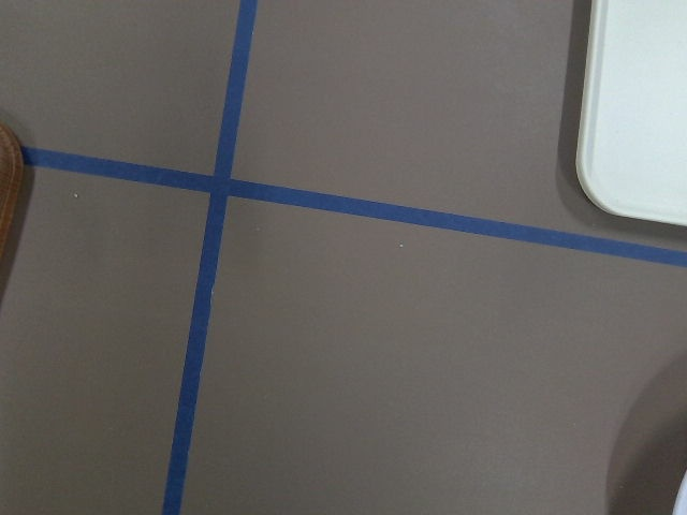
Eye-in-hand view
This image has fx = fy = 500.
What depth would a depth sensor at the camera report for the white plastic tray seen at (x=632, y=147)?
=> 32.4 centimeters
